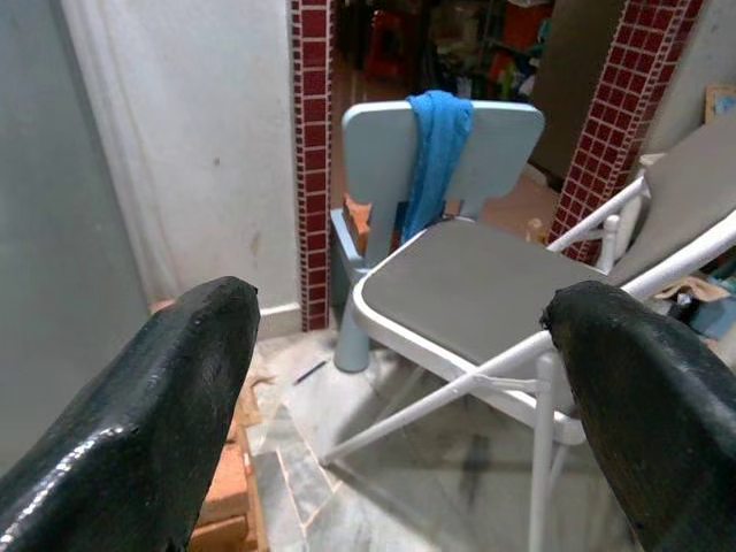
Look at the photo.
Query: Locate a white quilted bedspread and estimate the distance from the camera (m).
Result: There isn't a white quilted bedspread in this view.
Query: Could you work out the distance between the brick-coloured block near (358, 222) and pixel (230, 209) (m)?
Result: The distance is about 0.270 meters.
